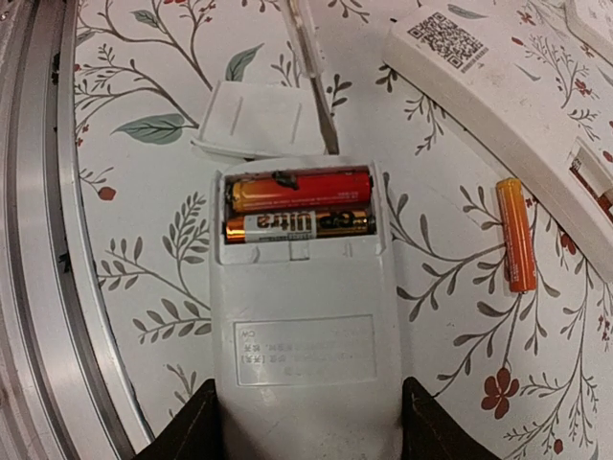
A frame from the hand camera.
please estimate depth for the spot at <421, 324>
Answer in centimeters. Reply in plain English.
The depth of the spot at <421, 324> is 10.3cm.
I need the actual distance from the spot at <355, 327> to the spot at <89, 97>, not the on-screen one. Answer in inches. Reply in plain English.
The distance from the spot at <355, 327> to the spot at <89, 97> is 6.0in.
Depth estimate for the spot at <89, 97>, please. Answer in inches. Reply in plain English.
The camera sees the spot at <89, 97> at a depth of 4.9in.
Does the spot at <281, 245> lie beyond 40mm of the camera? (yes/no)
yes
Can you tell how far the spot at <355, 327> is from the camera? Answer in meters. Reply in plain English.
The distance from the camera to the spot at <355, 327> is 0.085m.
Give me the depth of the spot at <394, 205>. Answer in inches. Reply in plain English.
The camera is separated from the spot at <394, 205> by 4.5in.
